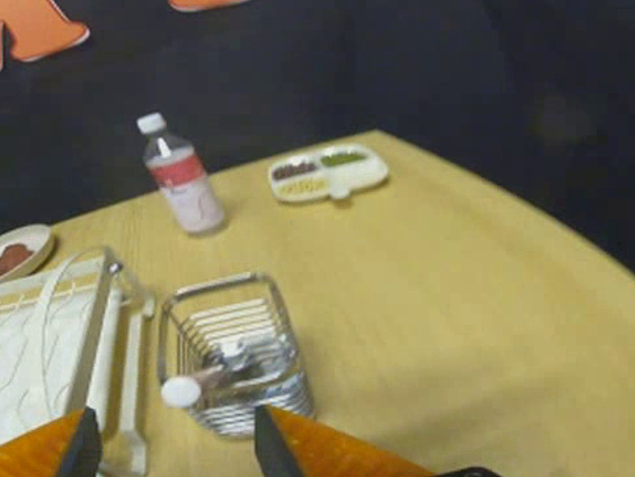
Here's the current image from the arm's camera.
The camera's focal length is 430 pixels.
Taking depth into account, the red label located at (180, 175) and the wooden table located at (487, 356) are 0.36 m apart.
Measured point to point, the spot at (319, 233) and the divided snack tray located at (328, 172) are 0.12 m apart.
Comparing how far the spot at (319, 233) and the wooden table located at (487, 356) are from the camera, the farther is the spot at (319, 233).
